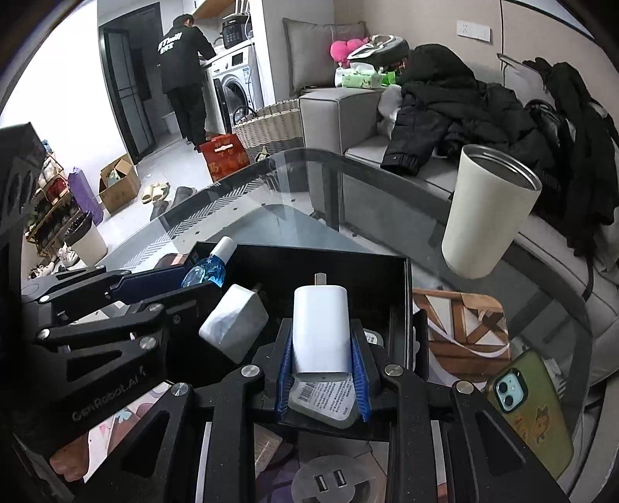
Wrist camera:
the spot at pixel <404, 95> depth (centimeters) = 66
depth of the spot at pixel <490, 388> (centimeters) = 14
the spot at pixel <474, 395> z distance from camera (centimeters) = 6
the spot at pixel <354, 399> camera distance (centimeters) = 15
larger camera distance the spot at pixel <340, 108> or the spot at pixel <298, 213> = spot at pixel <340, 108>
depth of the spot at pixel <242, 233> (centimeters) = 34
